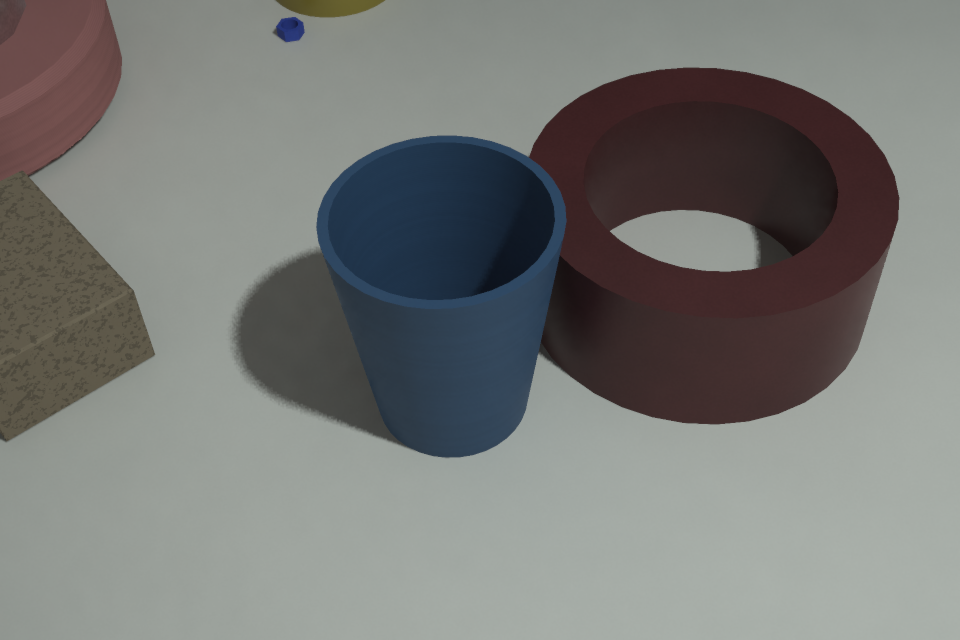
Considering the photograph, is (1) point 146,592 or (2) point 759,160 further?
(2) point 759,160

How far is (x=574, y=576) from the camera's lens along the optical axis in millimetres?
345

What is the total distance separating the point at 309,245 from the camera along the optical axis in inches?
17.07

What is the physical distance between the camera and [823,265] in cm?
35.5

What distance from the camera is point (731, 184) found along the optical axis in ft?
1.402

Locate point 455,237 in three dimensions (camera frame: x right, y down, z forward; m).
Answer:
(-0.007, -0.024, 0.372)

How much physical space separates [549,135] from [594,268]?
0.194ft

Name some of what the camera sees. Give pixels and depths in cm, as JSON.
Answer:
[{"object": "nut", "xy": [290, 29], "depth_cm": 50.9}]

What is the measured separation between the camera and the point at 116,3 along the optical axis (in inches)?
20.99

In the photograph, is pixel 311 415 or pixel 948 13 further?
pixel 948 13

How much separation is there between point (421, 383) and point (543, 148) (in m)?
0.094

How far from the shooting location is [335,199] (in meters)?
0.337

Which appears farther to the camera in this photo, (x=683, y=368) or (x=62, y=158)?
(x=62, y=158)

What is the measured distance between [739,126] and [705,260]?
0.046m

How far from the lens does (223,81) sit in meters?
0.496

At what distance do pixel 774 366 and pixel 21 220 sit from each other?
0.237m

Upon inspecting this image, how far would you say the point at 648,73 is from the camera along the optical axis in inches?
16.34

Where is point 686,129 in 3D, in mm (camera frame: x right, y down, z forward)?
(68, -63, 414)
